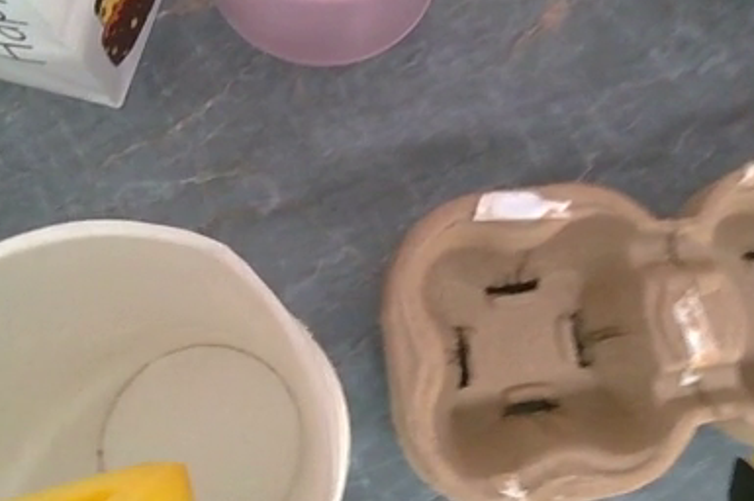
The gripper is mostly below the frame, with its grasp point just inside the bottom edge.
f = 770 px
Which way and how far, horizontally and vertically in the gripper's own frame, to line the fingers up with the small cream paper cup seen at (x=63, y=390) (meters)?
You'd move 0.107 meters to the left and 0.062 meters down.
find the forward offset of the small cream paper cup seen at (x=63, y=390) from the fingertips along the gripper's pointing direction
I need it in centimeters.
9.6 centimeters along the approach axis.
